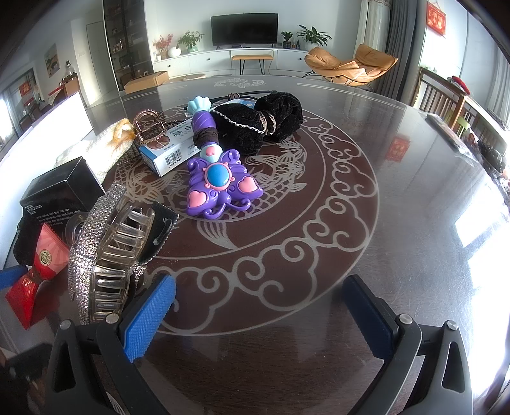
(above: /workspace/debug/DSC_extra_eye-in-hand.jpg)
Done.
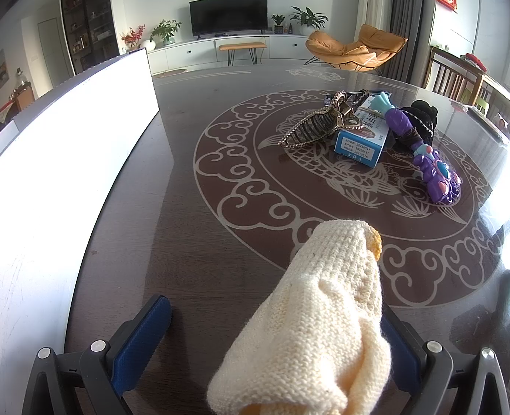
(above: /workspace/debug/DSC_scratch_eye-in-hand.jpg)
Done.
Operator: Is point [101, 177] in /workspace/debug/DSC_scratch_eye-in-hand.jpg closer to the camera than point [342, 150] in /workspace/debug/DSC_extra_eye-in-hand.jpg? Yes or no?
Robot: Yes.
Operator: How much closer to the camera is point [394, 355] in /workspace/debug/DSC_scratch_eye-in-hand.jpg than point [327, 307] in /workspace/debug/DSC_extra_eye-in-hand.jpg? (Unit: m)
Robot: 0.04 m.
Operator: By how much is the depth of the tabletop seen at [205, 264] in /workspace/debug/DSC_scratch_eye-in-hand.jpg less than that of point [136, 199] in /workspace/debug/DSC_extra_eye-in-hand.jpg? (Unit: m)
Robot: 0.02 m.
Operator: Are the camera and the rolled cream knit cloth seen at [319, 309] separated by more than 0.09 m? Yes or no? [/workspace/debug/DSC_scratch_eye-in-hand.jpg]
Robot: No.
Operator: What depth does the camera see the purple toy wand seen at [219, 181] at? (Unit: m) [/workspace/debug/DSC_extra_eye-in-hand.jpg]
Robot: 0.14 m.
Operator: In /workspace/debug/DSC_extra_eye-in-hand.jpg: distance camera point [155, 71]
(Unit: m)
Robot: 2.22 m.
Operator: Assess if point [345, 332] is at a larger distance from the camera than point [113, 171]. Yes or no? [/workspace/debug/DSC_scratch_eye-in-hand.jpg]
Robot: No.
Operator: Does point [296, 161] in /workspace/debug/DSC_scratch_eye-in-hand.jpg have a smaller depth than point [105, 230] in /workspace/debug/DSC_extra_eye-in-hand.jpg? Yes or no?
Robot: No.
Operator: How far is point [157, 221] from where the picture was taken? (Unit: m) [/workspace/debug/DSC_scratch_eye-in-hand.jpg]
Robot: 0.16 m.
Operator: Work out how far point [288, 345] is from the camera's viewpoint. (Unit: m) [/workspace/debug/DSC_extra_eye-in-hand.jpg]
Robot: 0.09 m.
